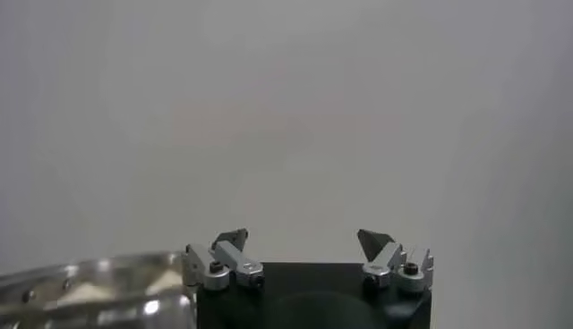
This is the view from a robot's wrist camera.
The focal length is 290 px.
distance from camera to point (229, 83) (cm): 44.9
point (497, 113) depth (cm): 46.5
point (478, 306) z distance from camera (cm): 50.9
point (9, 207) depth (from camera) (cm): 46.3
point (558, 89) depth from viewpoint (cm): 46.1
